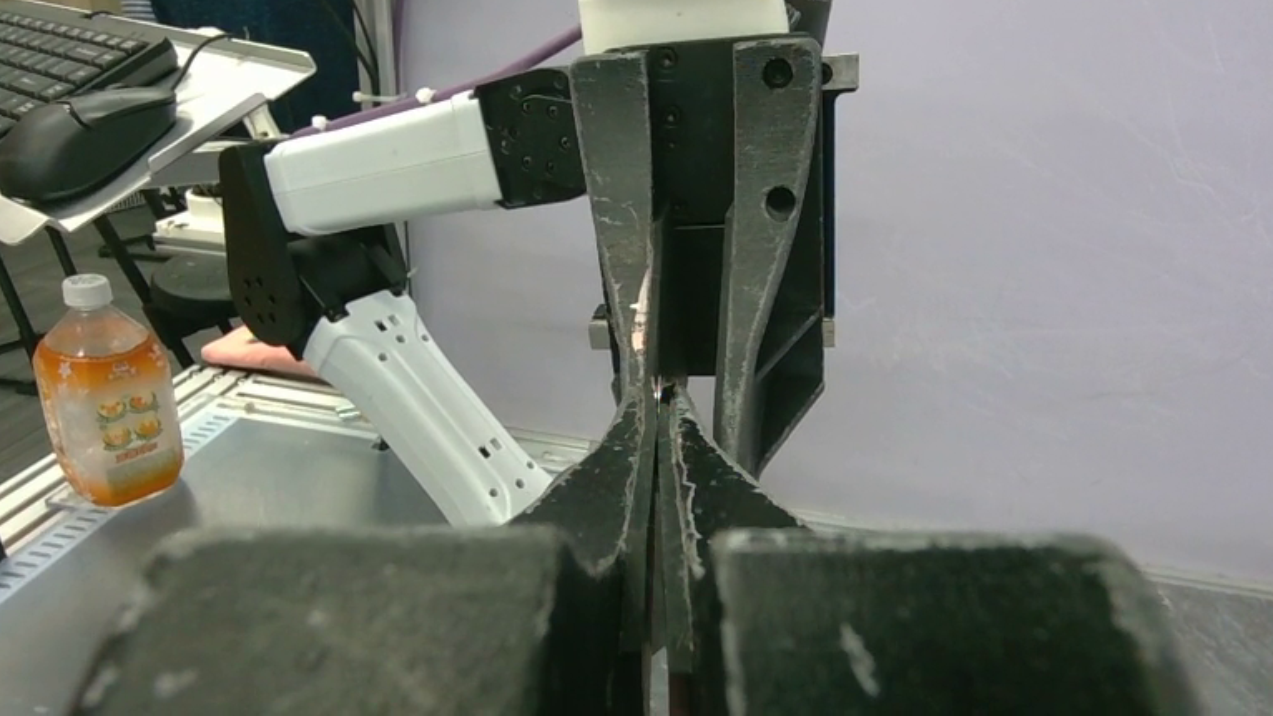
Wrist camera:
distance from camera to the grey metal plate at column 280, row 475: 69.0 cm
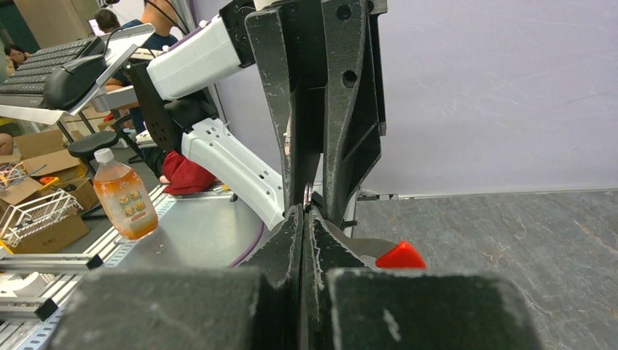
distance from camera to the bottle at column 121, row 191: 62.5 cm
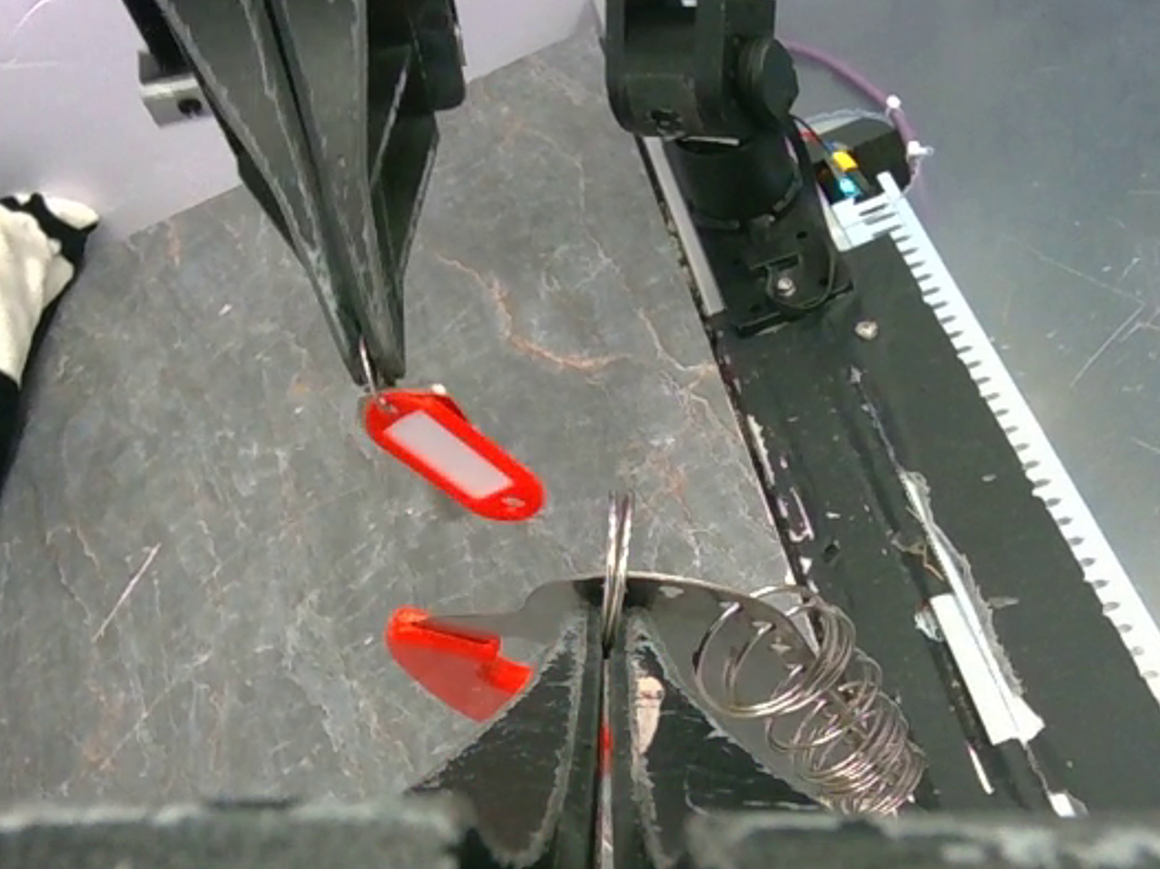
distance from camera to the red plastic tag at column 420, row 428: 21.2 cm
